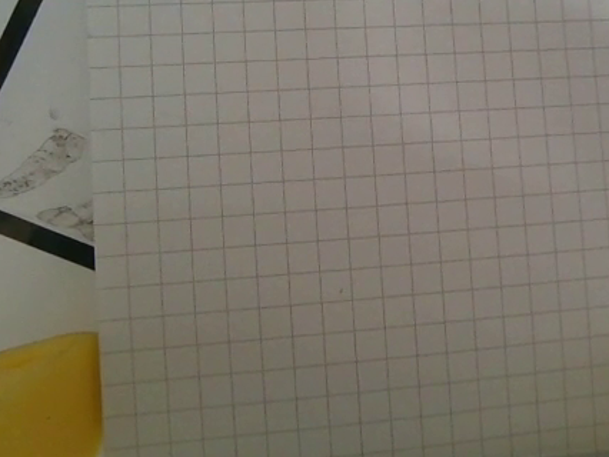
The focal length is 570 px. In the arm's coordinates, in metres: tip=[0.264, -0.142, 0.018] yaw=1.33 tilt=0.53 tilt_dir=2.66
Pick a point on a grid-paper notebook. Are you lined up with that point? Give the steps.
Grid-paper notebook: at (366, 194)
Going straight down, the gripper lands at: (387, 347)
Gap right in the image ~ -0.003 m
Gap up in the image ~ 0.028 m
Image right, in the arm's axes = (cos(yaw), sin(yaw)) = (cos(1.33), sin(1.33)) = (0.238, 0.971)
Image up, in the arm's axes = (-sin(yaw), cos(yaw)) = (-0.971, 0.238)
Move = gap right * image right + gap up * image up = -0.003 * (0.238, 0.971) + 0.028 * (-0.971, 0.238) = (-0.028, 0.004) m
Target = tip + move = (0.264, -0.142) + (-0.028, 0.004) = (0.236, -0.138) m
Distance to move = sqrt((-0.028)**2 + 0.004**2) = 0.028 m
Lined up (within 0.02 m)? 0.028 >= 0.02, so no
